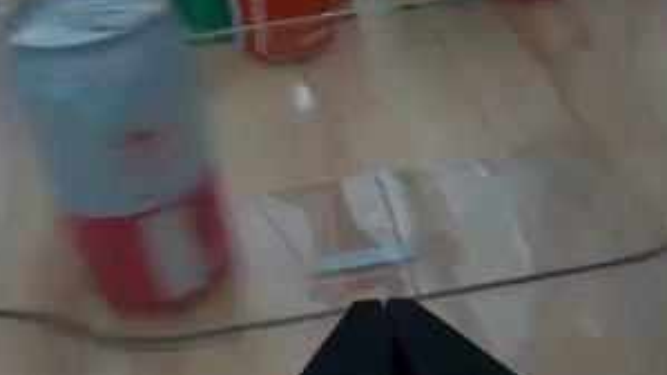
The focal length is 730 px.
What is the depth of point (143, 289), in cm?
29.4
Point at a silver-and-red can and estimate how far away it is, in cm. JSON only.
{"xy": [108, 88], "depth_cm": 23.6}
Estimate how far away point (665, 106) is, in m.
0.383
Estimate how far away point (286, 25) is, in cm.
43.2
